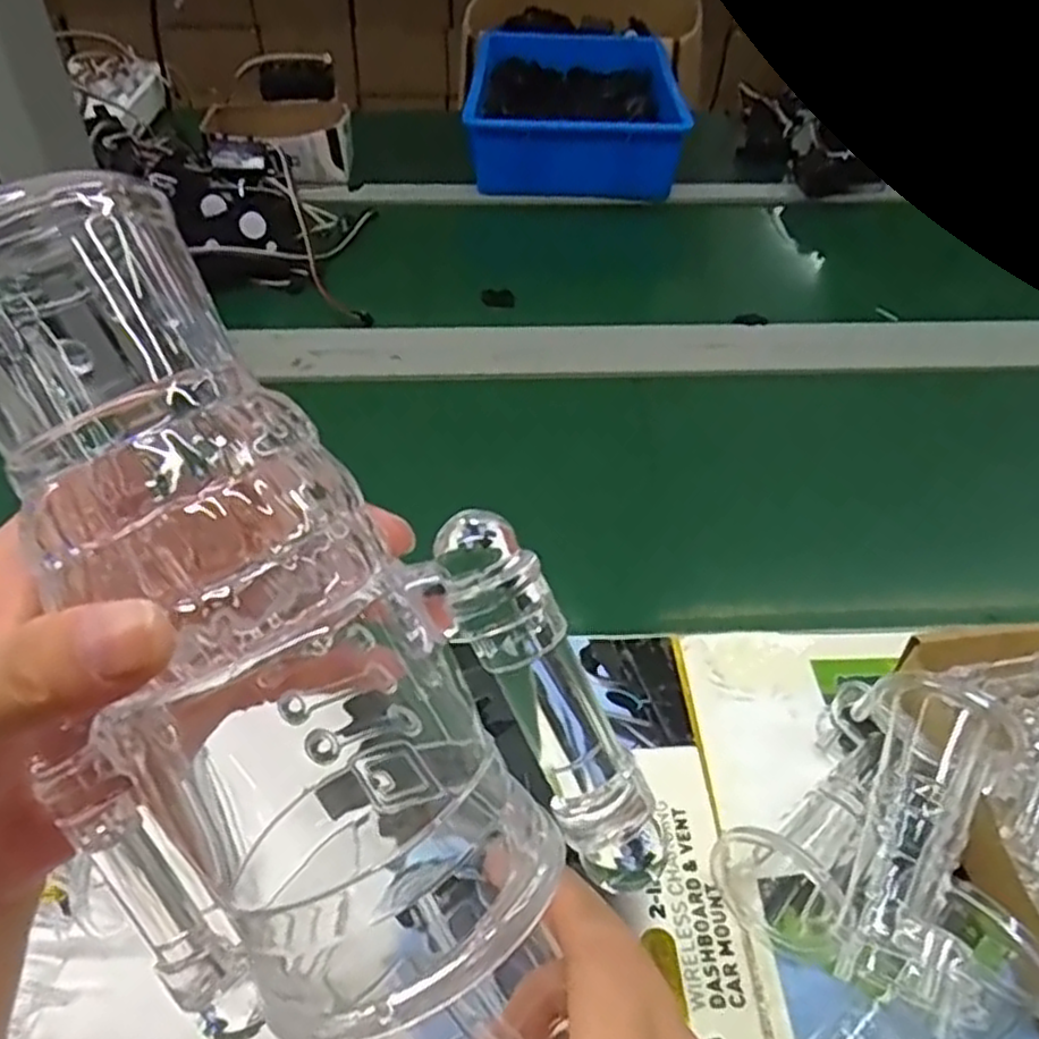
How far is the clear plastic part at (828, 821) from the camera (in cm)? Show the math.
Edges: (853, 681), (793, 959)
Actual span: about 14.4 cm
Apparent span = sqrt((853 - 793)^2 + (959 - 681)^2) = 284 px
Focal length: about 810 px
Distance = focal length * actual span / apparent span = 810 * 14.4 / 284 = 41.1 cm
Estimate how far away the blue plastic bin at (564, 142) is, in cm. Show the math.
Edges: (461, 114), (693, 115)
Actual span: about 31.9 cm
Apparent span = sqrt((693 - 461)^2 + (115 - 114)^2) = 232 px
Distance = focal length * actual span / apparent span = 810 * 31.9 / 232 = 111.4 cm
